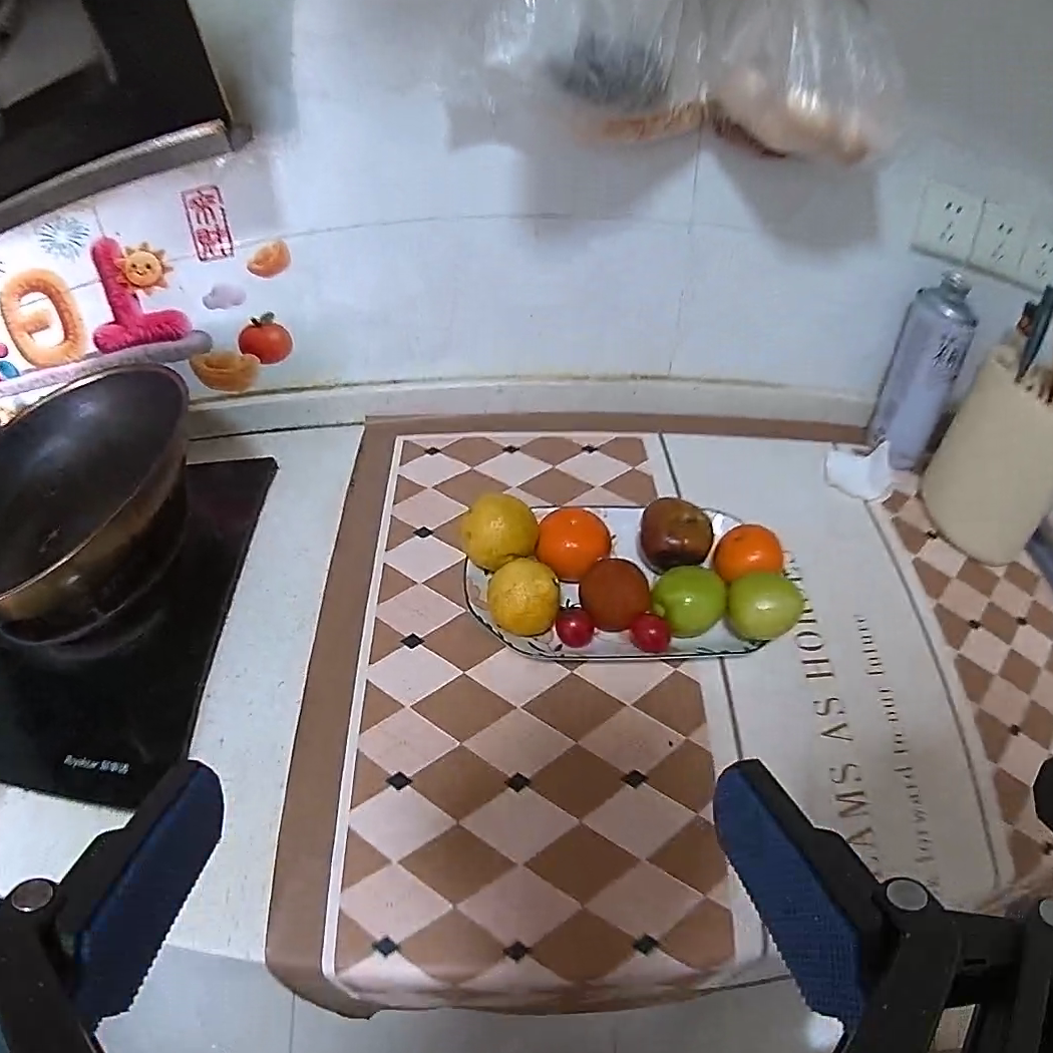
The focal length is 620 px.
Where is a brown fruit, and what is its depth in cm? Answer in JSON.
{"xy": [613, 590], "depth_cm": 45.0}
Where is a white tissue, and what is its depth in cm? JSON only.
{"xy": [863, 477], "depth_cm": 57.3}
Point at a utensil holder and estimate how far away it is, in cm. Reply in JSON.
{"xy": [981, 486], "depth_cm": 46.1}
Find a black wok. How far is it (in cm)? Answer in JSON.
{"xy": [50, 504], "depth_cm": 53.7}
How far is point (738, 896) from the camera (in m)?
0.35
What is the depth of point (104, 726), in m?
0.45
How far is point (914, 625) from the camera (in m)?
0.47
